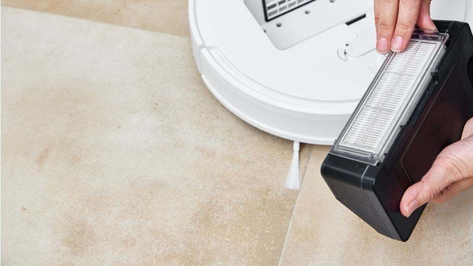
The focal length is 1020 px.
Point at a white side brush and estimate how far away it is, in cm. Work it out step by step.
Location: (294, 169)
Edge pixels: (291, 189), (297, 141)
Size in the image = √((297 − 291)² + (189 − 141)²) = 48 px
True size ≈ 5.1 cm
Distance from the camera = focal length × true size ÷ size in the image = 1020 × 5.1 ÷ 48 = 108.4 cm
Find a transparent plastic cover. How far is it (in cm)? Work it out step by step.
Location: (390, 99)
Edge pixels: (350, 157), (437, 32)
Size in the image = √((437 − 350)² + (157 − 32)²) = 152 px
True size ≈ 13.8 cm
Distance from the camera = focal length × true size ÷ size in the image = 1020 × 13.8 ÷ 152 = 92.6 cm
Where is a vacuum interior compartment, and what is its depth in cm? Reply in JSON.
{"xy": [316, 0], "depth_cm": 121.5}
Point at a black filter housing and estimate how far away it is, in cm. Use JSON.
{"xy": [414, 139], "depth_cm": 91.1}
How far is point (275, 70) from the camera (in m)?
1.080
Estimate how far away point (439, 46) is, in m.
0.940
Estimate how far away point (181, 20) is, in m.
1.248
